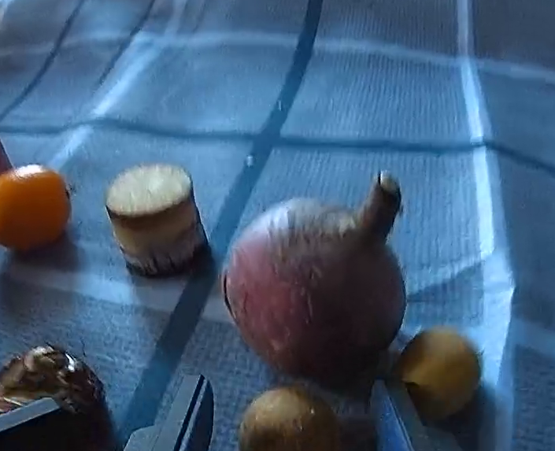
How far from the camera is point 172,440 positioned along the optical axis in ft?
0.287

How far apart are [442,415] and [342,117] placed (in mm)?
166

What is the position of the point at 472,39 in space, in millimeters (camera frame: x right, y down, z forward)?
(127, -124, 283)

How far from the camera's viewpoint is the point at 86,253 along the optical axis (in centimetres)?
18.7

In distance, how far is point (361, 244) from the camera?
0.386 ft

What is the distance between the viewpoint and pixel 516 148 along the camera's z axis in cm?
20.7

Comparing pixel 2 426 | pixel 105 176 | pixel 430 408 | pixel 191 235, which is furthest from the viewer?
pixel 105 176

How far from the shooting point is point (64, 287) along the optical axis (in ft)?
0.570

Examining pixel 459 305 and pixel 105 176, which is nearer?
pixel 459 305

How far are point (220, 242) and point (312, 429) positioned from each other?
0.312 feet

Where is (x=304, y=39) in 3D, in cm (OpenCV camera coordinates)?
(1.7, -12.2, 30.2)

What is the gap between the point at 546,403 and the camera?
4.68 inches

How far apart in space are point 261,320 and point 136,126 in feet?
0.559

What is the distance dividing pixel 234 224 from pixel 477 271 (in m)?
0.094

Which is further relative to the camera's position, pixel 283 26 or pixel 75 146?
pixel 283 26

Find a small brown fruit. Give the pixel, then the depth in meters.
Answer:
(290, 440), 0.102 meters

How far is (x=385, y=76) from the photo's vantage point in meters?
0.269

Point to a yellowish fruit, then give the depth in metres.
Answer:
(439,363), 0.115 metres

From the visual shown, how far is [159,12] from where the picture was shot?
13.43 inches
